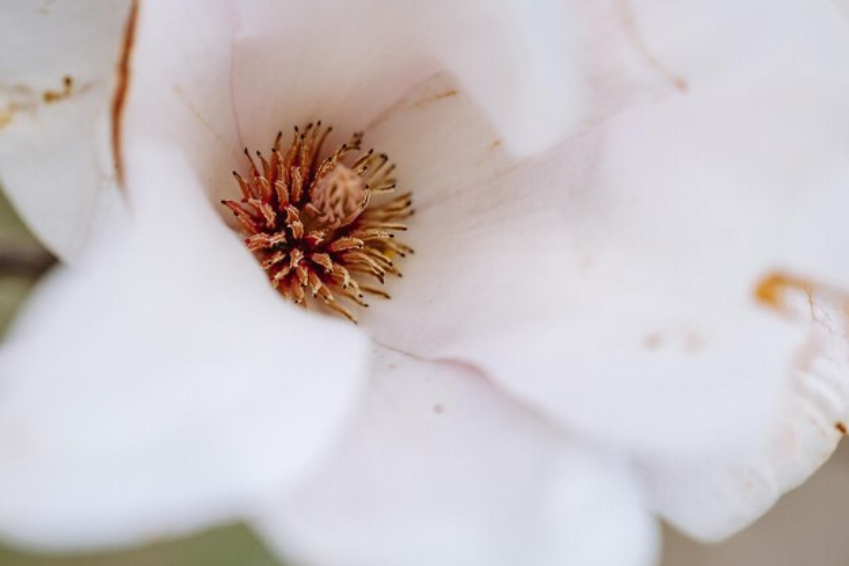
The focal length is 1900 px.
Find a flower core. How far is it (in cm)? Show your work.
Position in the image: (323, 219)
Opposite edges: (271, 148), (385, 297)
Size in the image = sqrt((385 - 271)^2 + (297 - 148)^2) = 188 px
True size ≈ 2.4 cm
Depth = focal length * true size / size in the image = 1900 * 2.4 / 188 = 24.3 cm
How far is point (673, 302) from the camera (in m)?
0.202
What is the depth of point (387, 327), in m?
0.226
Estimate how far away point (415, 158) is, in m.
0.241
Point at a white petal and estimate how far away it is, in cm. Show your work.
Position in the image: (600, 270)
Opposite edges: (380, 144), (799, 335)
Size in the image = sqrt((799 - 380)^2 + (335 - 144)^2) = 460 px
True size ≈ 5.1 cm
Depth = focal length * true size / size in the image = 1900 * 5.1 / 460 = 21.1 cm
